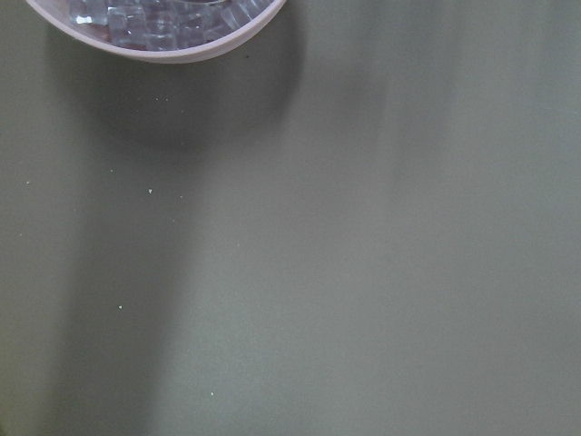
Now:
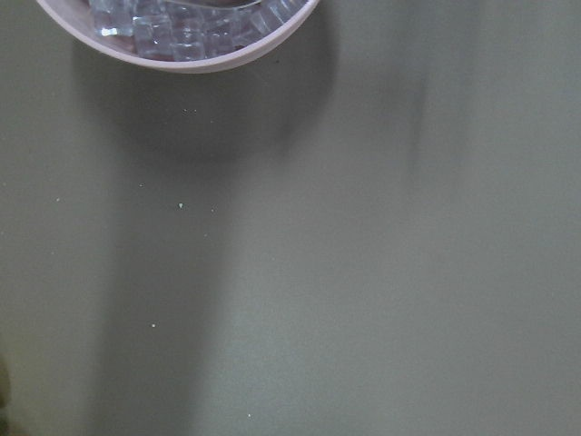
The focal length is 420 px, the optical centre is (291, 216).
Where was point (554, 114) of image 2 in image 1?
[501, 117]
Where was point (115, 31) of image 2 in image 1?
[90, 19]
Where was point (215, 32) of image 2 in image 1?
[187, 25]
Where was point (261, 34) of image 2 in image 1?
[231, 29]
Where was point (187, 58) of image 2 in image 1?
[159, 49]
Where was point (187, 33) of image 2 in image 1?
[160, 24]
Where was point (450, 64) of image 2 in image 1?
[408, 66]
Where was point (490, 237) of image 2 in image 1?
[441, 228]
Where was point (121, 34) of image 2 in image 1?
[95, 22]
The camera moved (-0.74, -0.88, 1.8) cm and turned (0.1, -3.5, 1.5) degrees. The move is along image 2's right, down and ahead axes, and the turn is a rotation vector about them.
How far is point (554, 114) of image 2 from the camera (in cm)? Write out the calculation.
Match in image 1: (501, 117)
Lens distortion: small
Corrected for the turn = (501, 117) rotated by (-0.1, 3.5, -1.5) degrees = (531, 109)
Disparity in x = 531 - 554 = -23 px
Pixels from centre = 531 - 291 = 240 px
Depth = (focal length * move right - pixels from centre * move ahead) / disparity = (420 * (-0.74) - 240 * 1.8) / (-23) = (-310.8 - 432) / (-23) = -742.8 / (-23) = 32.3 cm
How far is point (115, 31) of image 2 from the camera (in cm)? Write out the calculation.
Match in image 1: (90, 19)
Lens distortion: small
Corrected for the turn = (90, 19) rotated by (-0.1, 3.5, -1.5) degrees = (116, 30)
Disparity in x = 116 - 115 = 1 px, too small to triangulate
Depth by eye ~ 26.7 cm
